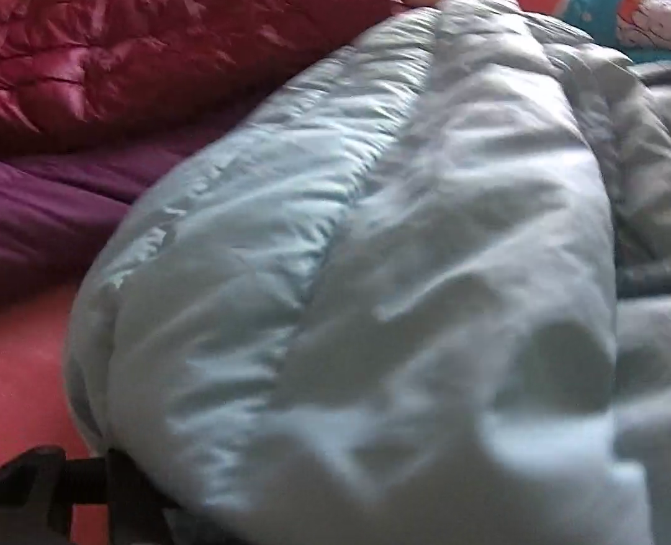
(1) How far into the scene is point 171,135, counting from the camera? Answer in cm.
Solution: approximately 24.0 cm
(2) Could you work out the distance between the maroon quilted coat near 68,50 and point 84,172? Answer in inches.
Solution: approximately 3.9 in
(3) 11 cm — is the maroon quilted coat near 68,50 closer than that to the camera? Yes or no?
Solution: no
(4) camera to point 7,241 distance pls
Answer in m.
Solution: approximately 0.169 m
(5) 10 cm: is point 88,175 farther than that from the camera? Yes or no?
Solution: yes
